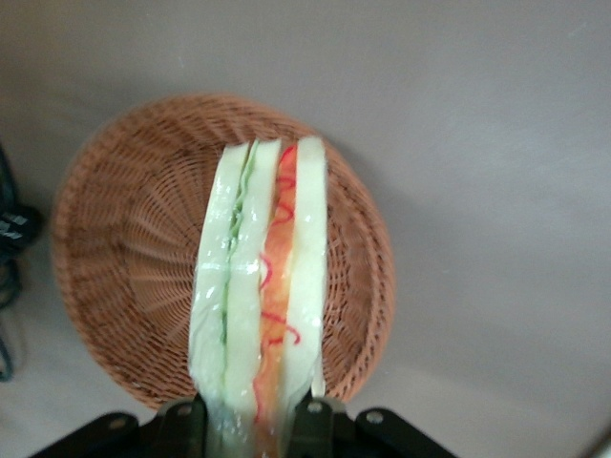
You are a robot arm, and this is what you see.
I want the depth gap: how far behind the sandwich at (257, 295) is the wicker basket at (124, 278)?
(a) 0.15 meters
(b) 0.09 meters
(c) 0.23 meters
c
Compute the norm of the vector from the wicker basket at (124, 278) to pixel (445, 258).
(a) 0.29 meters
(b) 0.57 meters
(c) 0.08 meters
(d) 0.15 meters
a
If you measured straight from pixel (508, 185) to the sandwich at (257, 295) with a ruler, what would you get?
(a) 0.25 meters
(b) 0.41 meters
a
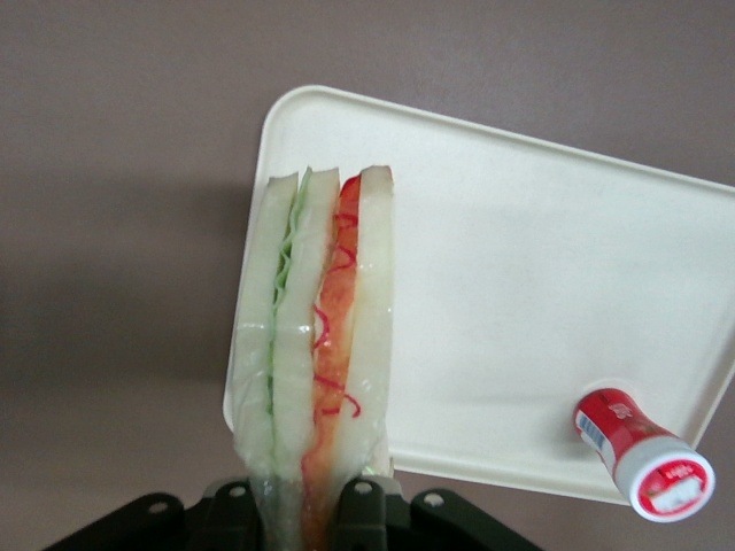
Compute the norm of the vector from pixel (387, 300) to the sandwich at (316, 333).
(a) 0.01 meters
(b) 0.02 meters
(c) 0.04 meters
b
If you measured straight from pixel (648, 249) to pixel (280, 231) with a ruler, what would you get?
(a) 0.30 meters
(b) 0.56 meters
a
